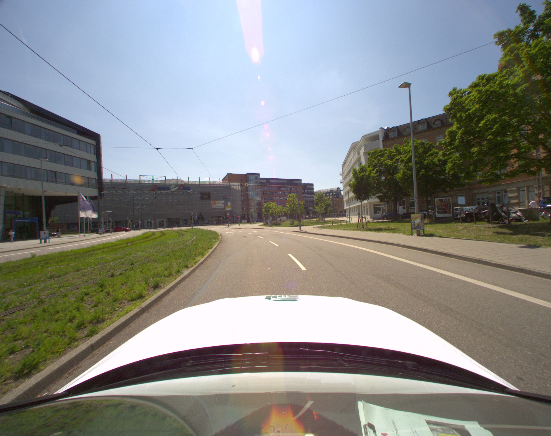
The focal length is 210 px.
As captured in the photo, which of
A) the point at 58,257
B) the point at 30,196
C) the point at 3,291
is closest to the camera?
the point at 3,291

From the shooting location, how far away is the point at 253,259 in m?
8.10

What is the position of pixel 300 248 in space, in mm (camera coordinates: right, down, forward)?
(1107, 1649, 10786)

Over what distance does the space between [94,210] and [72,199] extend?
13148 millimetres

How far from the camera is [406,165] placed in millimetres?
22155

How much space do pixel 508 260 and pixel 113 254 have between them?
16.3m

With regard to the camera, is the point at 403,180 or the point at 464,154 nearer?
the point at 464,154

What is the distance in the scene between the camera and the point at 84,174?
42.6 meters

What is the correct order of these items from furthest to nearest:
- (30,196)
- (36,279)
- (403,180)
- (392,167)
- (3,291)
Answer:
(30,196) > (392,167) > (403,180) > (36,279) > (3,291)

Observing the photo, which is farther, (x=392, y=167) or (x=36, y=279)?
(x=392, y=167)

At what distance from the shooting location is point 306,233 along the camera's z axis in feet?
72.6

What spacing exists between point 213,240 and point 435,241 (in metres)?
14.3

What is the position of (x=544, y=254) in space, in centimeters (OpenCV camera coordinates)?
(767, 108, 597)

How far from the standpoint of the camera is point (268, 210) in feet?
170

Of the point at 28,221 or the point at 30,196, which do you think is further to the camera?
the point at 30,196

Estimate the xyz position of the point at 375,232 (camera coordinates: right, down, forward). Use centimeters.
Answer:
(736, 118, 1577)

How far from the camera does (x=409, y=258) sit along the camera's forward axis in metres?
7.11

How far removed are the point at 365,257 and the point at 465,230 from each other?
9.68m

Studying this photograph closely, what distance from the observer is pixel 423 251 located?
27.1 ft

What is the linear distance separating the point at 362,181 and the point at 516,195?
25.7 metres

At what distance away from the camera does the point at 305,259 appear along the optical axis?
7726mm

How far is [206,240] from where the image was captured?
54.0 feet

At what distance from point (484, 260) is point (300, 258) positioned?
554 cm
